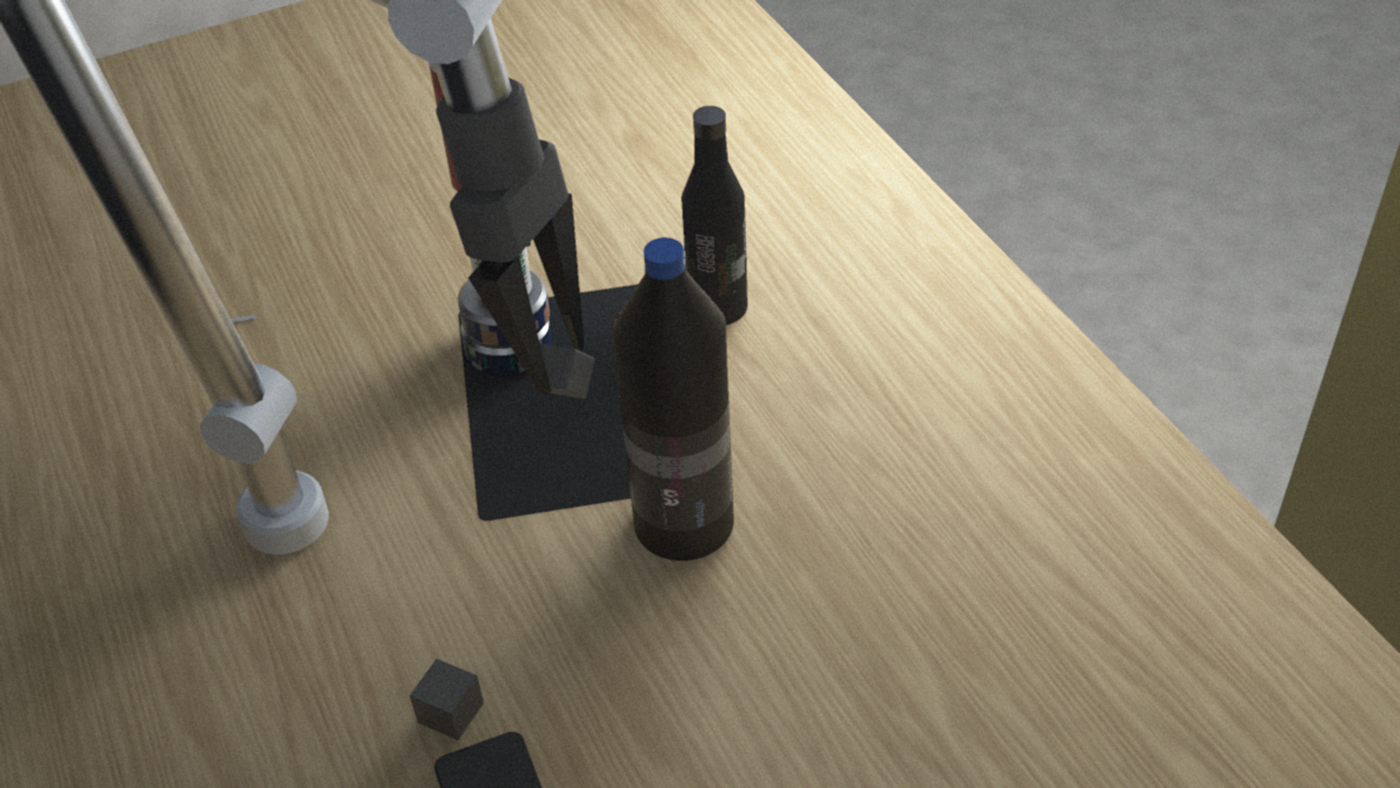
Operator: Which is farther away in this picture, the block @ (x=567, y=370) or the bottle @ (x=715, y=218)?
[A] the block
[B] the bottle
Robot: [B]
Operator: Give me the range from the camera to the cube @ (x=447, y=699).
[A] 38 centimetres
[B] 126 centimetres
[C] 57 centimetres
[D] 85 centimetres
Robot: [B]
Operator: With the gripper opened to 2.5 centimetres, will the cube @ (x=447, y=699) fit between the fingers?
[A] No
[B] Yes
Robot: [A]
